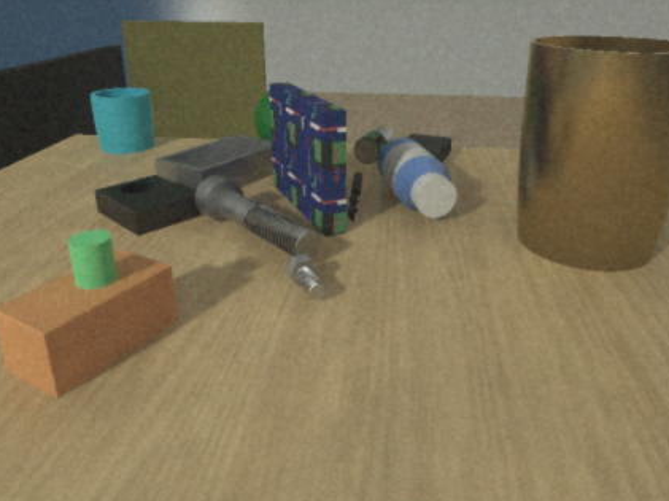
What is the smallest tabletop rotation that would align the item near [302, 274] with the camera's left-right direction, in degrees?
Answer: 69°
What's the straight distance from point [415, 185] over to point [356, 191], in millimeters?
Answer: 63 mm
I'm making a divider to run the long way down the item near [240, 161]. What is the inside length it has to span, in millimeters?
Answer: 87 mm
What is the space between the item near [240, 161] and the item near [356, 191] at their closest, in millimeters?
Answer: 70 mm
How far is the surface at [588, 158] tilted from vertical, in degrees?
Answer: 2°
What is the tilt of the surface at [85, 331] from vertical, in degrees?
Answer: 0°
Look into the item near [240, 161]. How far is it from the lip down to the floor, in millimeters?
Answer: 21 mm
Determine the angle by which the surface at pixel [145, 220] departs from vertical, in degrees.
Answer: 0°
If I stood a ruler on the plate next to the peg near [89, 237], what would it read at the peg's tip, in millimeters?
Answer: 22 mm
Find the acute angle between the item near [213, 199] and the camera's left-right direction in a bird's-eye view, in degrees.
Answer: 50°
